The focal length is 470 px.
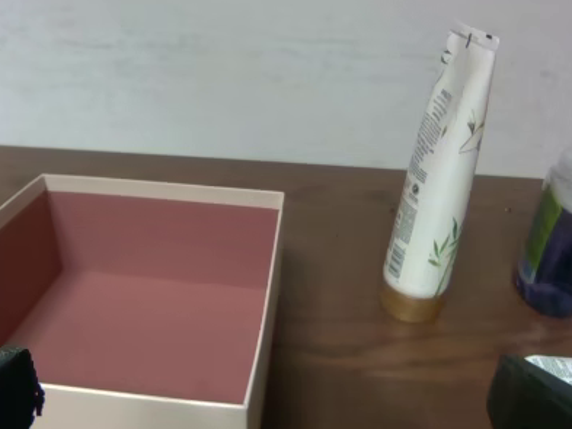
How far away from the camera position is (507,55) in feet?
1.76

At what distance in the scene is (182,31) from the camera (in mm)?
529

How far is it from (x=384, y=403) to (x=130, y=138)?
1.495 feet

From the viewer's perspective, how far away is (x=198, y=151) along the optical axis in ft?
1.98

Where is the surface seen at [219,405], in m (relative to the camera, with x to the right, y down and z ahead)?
(-0.025, 0.070, 0.172)

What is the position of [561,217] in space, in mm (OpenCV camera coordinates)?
(200, 2, 356)

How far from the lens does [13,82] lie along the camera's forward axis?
572mm

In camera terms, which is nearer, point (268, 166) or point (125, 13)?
point (125, 13)

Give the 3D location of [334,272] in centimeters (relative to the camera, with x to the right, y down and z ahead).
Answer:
(4.1, 5.1, 41.7)

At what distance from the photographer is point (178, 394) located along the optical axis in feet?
0.96

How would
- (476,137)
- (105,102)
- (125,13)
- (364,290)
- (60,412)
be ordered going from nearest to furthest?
(60,412) < (476,137) < (364,290) < (125,13) < (105,102)

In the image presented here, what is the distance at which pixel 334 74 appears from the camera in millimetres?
544

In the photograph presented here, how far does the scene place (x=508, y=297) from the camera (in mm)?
403

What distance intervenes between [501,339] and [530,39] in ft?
1.13

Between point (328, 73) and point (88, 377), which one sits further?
point (328, 73)

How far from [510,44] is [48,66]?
535 mm

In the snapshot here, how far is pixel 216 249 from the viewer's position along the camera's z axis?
0.37m

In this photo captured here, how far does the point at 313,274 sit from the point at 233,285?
72 millimetres

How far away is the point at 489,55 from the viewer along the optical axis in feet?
0.89

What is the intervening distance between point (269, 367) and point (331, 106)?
1.123 ft

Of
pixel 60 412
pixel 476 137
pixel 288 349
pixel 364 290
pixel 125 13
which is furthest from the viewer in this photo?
pixel 125 13

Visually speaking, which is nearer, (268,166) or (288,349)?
(288,349)

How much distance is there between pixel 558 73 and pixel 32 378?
1.977ft
